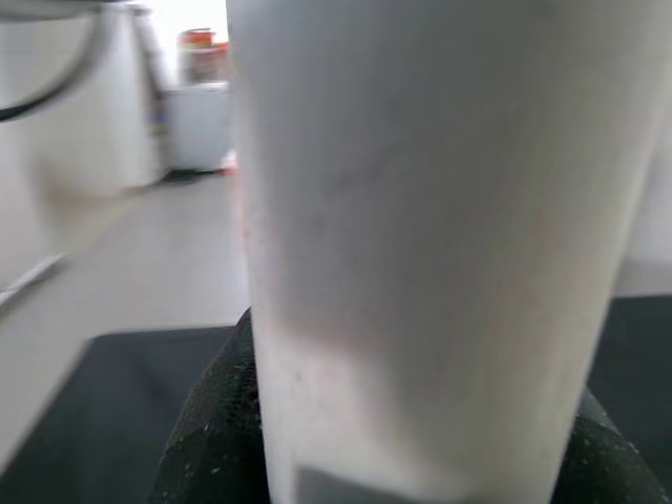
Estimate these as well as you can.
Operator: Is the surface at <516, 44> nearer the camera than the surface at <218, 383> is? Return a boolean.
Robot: true
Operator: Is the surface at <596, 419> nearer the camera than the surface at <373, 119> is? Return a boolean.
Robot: false
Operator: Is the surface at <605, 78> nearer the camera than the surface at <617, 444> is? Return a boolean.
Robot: true
